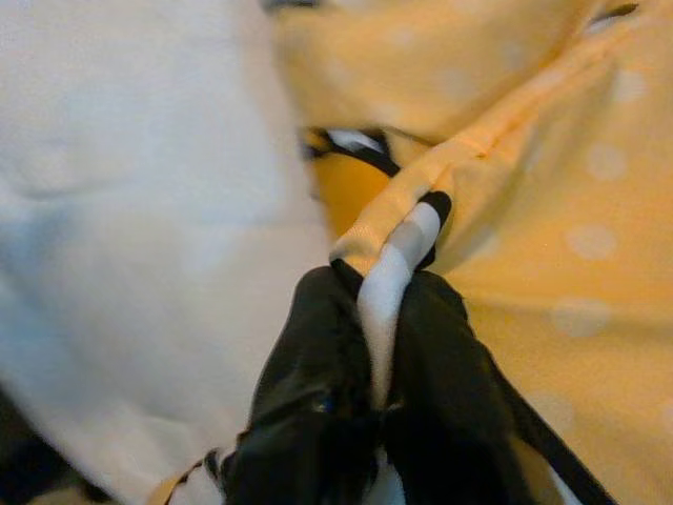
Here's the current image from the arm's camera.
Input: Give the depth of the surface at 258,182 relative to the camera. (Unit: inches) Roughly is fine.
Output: Its depth is about 8 inches.
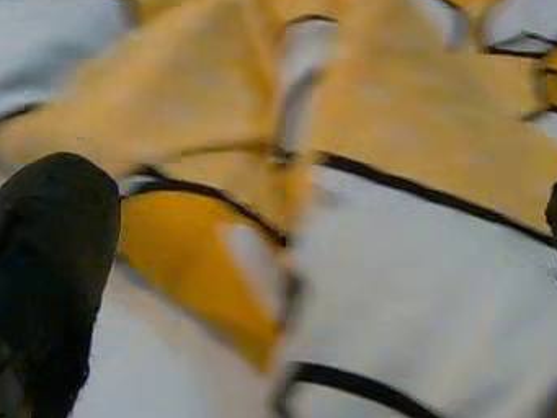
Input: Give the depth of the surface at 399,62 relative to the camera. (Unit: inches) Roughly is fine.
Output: Its depth is about 11 inches.
